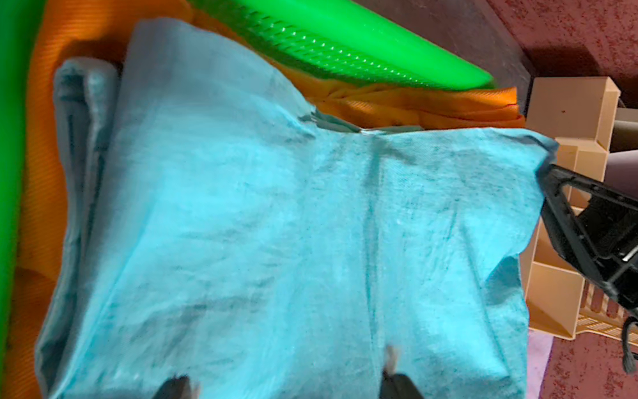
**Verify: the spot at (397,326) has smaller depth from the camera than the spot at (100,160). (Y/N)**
N.

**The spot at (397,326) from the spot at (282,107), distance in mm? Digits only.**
157

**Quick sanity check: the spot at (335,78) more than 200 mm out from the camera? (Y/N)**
Y.

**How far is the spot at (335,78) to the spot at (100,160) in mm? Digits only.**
197

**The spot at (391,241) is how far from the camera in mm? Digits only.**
263

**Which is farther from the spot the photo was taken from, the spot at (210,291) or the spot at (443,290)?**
spot at (443,290)

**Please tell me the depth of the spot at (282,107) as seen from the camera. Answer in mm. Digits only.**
156

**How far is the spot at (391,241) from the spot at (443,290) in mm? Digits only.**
52

